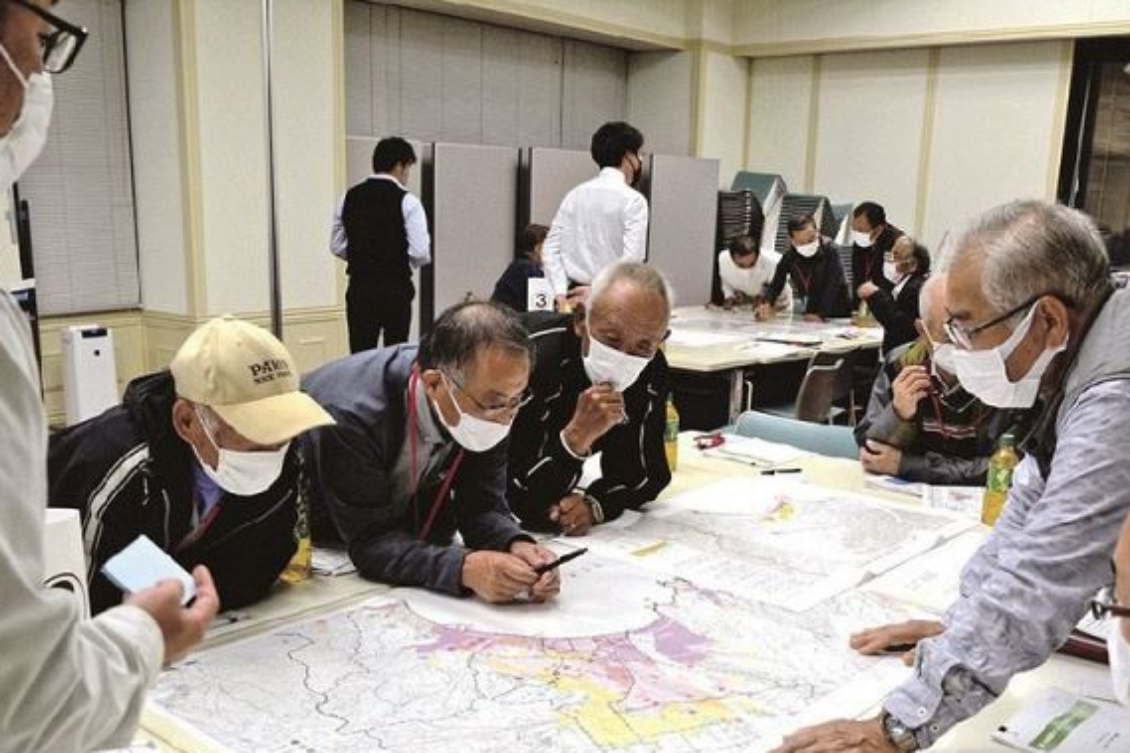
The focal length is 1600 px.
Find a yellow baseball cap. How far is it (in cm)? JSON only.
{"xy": [245, 380], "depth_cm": 207.7}
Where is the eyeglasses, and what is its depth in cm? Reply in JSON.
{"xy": [1117, 610], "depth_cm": 139.9}
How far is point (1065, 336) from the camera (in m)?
2.025
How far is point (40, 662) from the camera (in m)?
1.107
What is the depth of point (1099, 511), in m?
1.809
